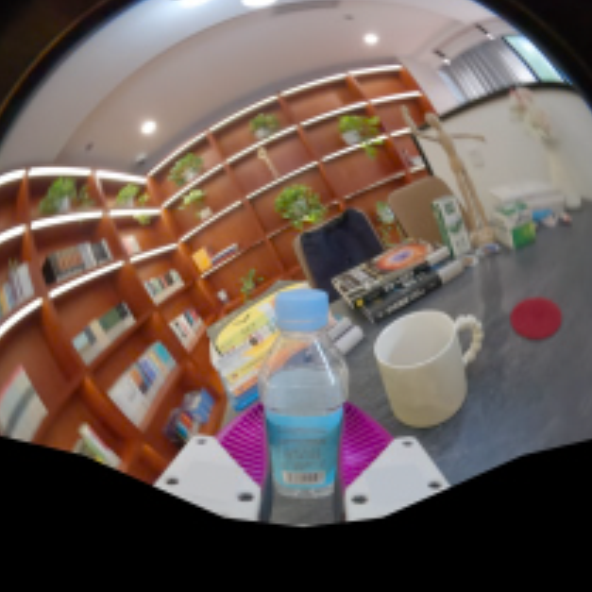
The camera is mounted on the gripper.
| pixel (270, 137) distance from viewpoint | 2010 millimeters. |
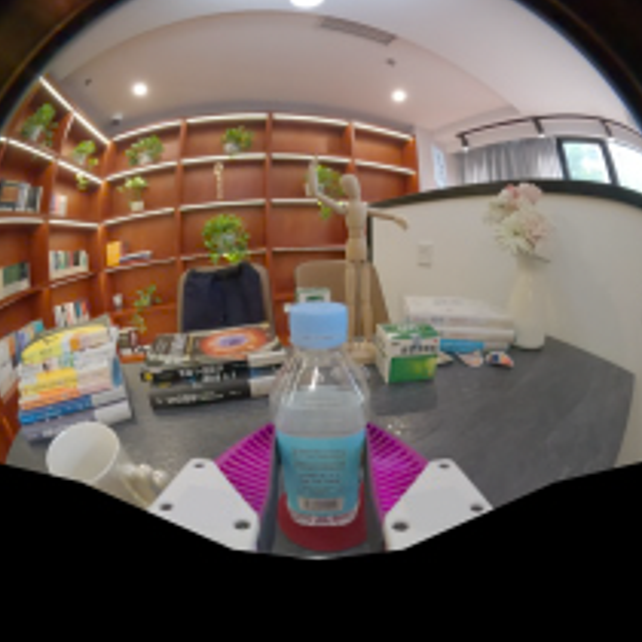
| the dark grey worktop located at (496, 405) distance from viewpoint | 311 millimeters. |
